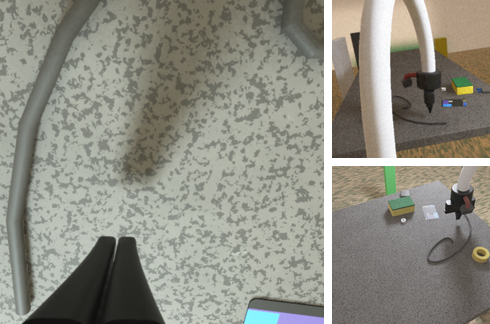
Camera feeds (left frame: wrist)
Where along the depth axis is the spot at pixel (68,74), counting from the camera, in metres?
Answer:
0.098 metres
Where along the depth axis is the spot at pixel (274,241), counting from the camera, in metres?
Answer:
0.119 metres
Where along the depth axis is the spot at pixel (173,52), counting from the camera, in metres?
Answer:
0.096 metres
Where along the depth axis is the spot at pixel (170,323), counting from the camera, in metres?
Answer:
0.131 metres
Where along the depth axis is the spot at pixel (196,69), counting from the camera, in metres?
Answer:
0.098 metres
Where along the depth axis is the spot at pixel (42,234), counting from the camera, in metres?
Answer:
0.116 metres
